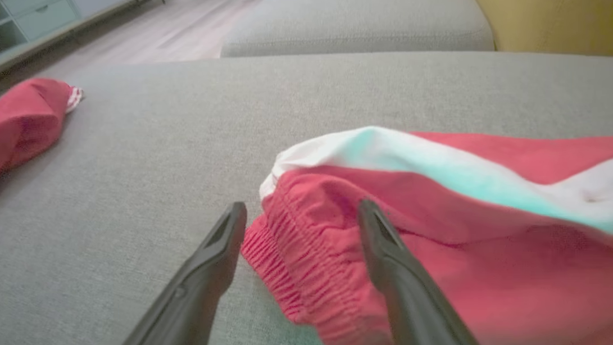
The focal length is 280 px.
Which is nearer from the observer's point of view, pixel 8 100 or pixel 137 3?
pixel 8 100

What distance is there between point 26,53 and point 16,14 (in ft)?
0.77

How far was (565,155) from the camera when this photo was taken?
148mm

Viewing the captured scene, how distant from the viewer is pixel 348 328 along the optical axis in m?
0.09

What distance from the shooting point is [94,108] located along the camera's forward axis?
1.107ft

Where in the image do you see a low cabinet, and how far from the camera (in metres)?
(6, 13), 1.526 metres

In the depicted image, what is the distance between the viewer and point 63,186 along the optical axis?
234mm

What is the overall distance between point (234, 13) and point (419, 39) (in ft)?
6.43

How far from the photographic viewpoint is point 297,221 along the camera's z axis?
107 mm

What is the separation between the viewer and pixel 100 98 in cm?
36.0

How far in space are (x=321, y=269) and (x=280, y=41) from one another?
1.815 feet

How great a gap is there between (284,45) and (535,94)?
0.44 metres

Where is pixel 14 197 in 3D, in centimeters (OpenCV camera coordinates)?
(-27.0, 2.3, 23.7)

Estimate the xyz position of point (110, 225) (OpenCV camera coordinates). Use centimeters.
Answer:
(-14.5, 3.9, 19.7)

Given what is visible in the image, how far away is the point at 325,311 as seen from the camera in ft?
0.32

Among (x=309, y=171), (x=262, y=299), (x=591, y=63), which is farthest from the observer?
(x=591, y=63)

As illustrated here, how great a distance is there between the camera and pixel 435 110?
0.24m

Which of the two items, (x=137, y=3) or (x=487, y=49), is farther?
(x=137, y=3)
